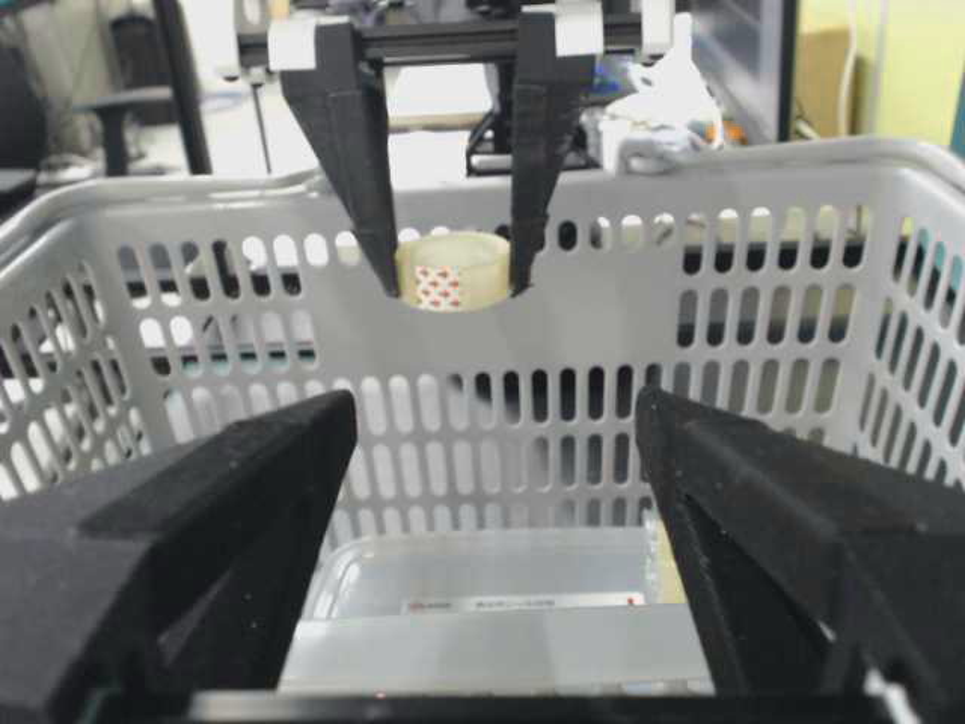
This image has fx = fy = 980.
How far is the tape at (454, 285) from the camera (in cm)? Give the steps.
Physical span ≈ 3.1 cm
Edges: (398, 270), (508, 270)
Span in pixels = 508 − 398 = 110 px
Depth = focal length × physical span / span in pixels = 980 × 3.1 / 110 = 27.6 cm
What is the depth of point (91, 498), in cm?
9.6
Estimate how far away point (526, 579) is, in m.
0.388
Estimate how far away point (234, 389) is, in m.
0.411
